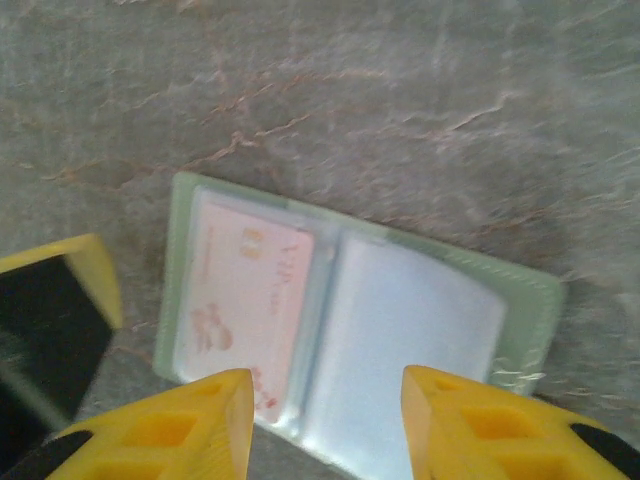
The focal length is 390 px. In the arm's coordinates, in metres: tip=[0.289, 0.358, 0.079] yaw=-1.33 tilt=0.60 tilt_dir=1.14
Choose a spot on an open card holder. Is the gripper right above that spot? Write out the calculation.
Open card holder: pixel (350, 320)
Spot straight below the gripper: (393, 324)
Error right in the picture ≈ -0.017 m
Error up in the picture ≈ -0.001 m
Picture right, in the arm's axes = (cos(yaw), sin(yaw)) = (cos(-1.33), sin(-1.33)) = (0.238, -0.971)
Picture up, in the arm's axes = (-sin(yaw), cos(yaw)) = (0.971, 0.238)
Move = error right × picture right + error up × picture up = -0.017 × (0.238, -0.971) + (-0.001) × (0.971, 0.238) = (-0.005, 0.016) m
Target = tip + move = (0.289, 0.358) + (-0.005, 0.016) = (0.284, 0.374) m
Distance to move = √((-0.005)² + 0.016²) = 0.017 m
Lined up (within 0.02 m)? 0.017 < 0.02, so yes
